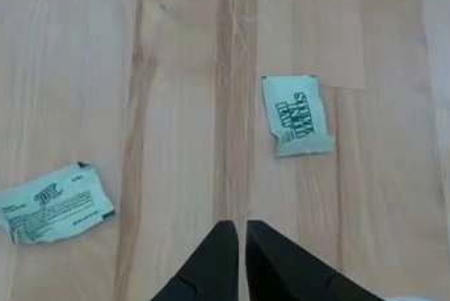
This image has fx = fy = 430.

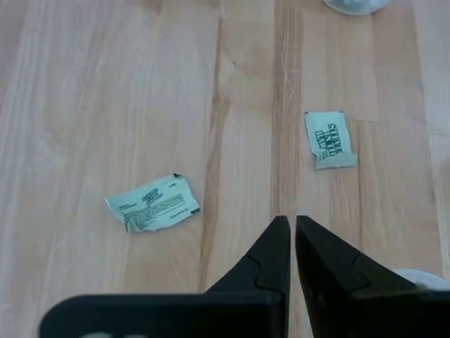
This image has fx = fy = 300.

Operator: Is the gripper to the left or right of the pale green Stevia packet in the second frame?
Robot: left
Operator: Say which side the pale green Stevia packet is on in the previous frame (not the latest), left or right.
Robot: left
